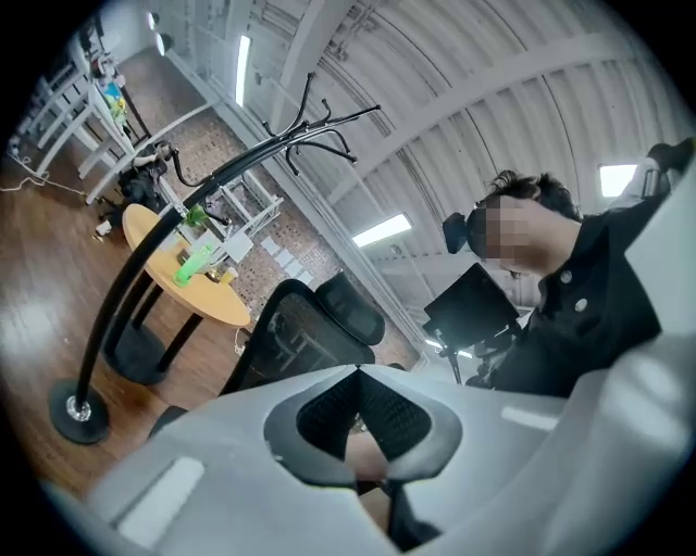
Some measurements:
range the surface at (241,201) to the surface at (395,210): 2.67 m
d(the surface at (380,288), the surface at (351,206)): 1.78 m
range to the surface at (241,201): 2.47 m
camera distance the surface at (380,288) minus the surface at (299,131): 3.13 m
